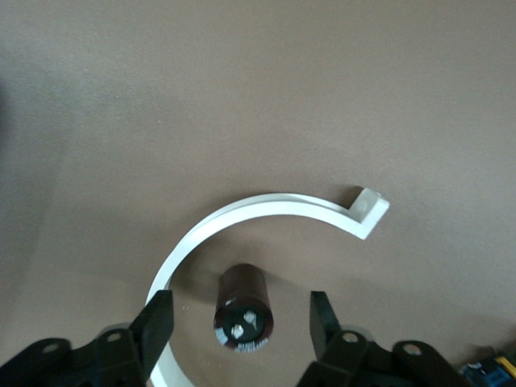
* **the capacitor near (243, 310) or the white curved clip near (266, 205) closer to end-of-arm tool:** the capacitor
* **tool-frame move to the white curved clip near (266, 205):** 14 mm right, 57 mm up and 9 mm forward
